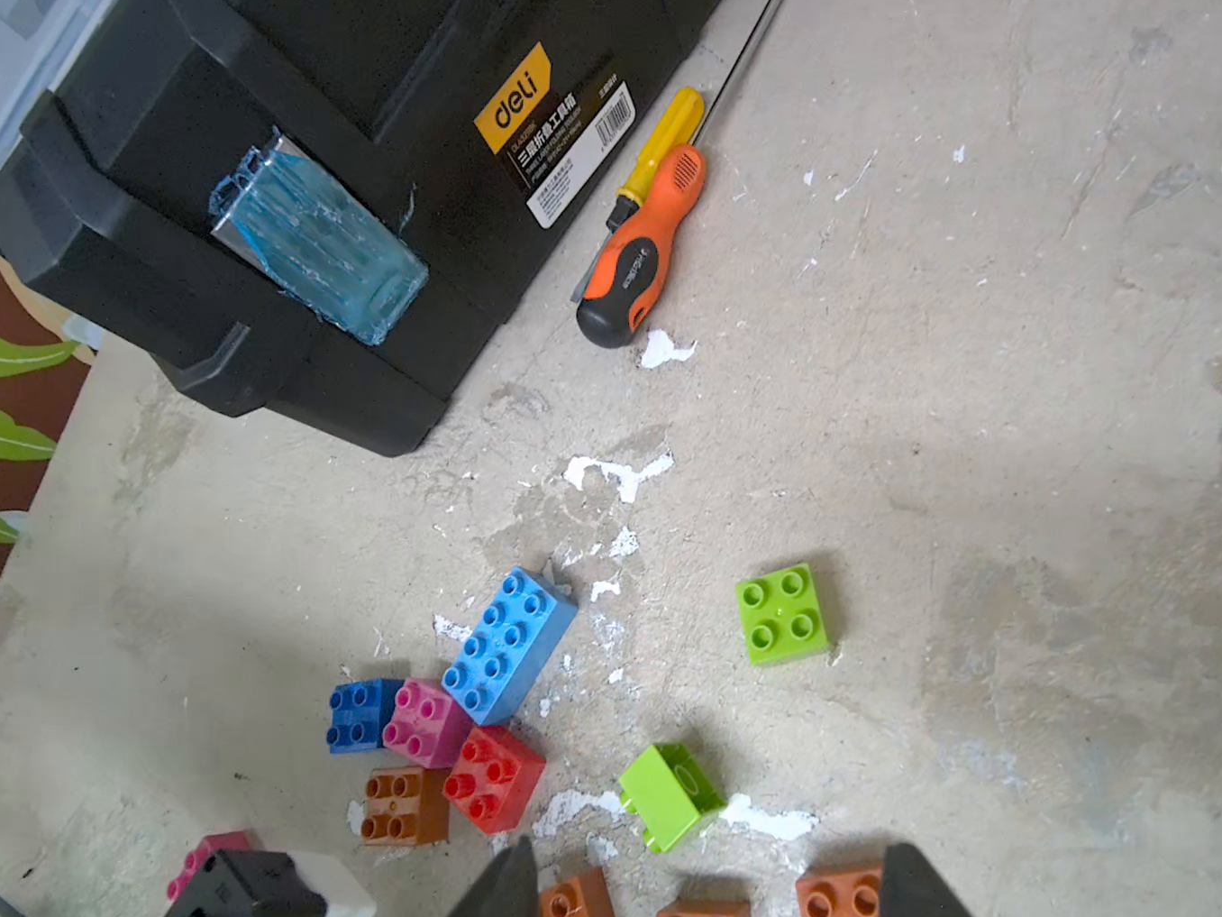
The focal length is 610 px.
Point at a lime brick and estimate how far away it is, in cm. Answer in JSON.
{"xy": [779, 598], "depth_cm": 24.4}
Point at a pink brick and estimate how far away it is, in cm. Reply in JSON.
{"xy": [431, 726], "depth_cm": 28.6}
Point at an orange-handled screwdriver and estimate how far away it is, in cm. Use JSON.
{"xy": [629, 271], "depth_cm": 30.0}
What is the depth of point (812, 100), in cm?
32.5
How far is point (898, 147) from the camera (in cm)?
29.9
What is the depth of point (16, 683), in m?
0.45
